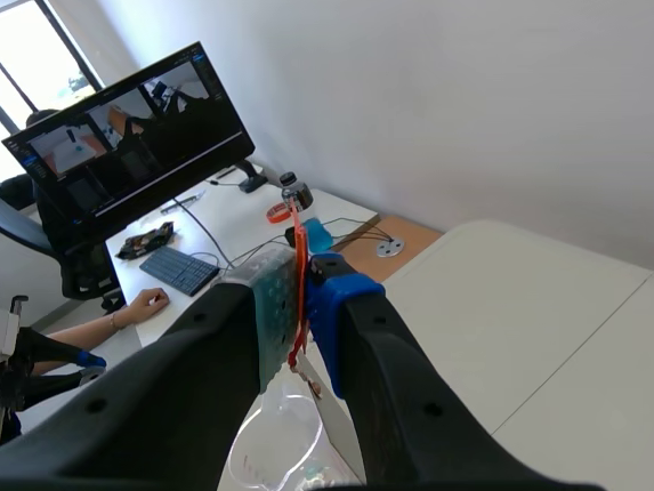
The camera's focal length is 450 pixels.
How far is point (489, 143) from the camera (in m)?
0.775
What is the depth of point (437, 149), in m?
0.898
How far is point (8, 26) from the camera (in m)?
2.960
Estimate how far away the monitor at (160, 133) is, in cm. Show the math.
True span: about 60.7 cm
Endpoints: (44, 194), (229, 98)
Apparent span = sqrt((229 - 44)^2 + (194 - 98)^2) = 208 px
Depth = focal length * true span / apparent span = 450 * 60.7 / 208 = 131.3 cm
